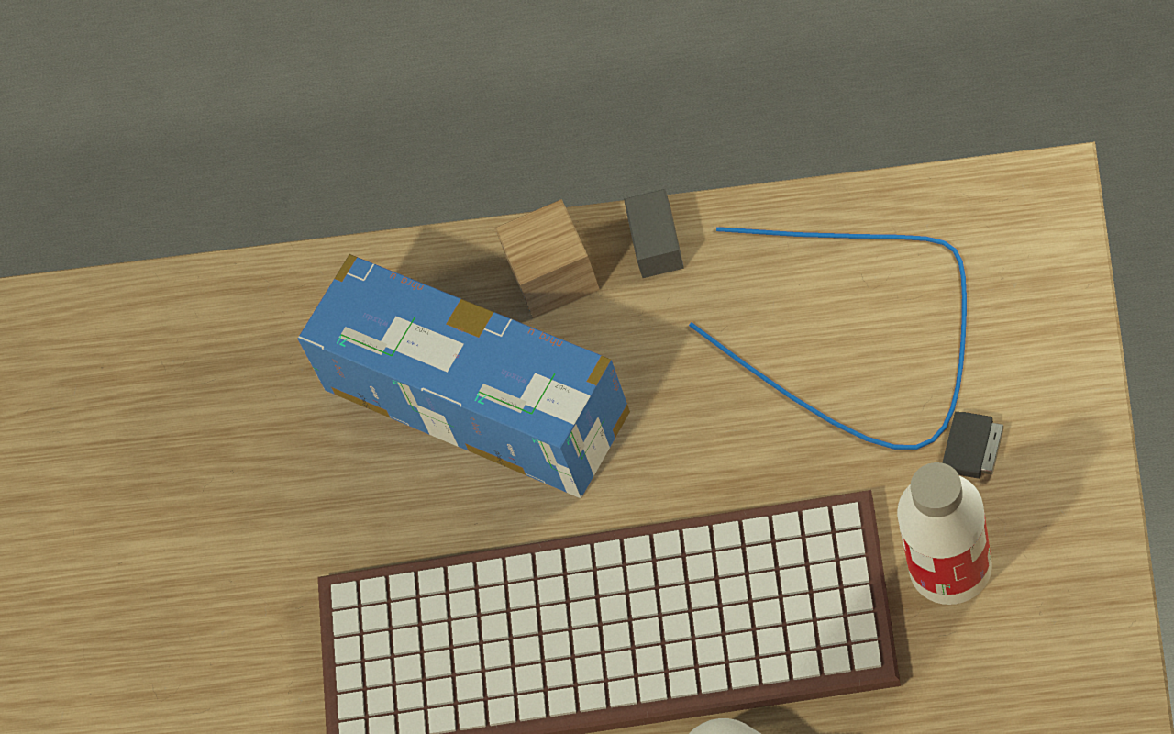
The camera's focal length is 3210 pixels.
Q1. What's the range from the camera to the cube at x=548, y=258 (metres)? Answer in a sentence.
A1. The camera is separated from the cube at x=548, y=258 by 2.10 m.

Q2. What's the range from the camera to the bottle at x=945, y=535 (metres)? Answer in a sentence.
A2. The camera is separated from the bottle at x=945, y=535 by 1.91 m.

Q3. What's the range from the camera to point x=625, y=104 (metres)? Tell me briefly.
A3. The camera is separated from point x=625, y=104 by 3.08 m.

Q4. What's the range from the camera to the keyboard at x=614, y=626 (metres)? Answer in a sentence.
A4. The camera is separated from the keyboard at x=614, y=626 by 2.00 m.

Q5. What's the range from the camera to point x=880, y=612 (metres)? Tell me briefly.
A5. The camera is separated from point x=880, y=612 by 1.98 m.

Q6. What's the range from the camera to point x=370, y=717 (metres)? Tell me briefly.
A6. The camera is separated from point x=370, y=717 by 2.00 m.

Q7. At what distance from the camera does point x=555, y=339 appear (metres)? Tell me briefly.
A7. The picture puts point x=555, y=339 at a depth of 2.04 m.

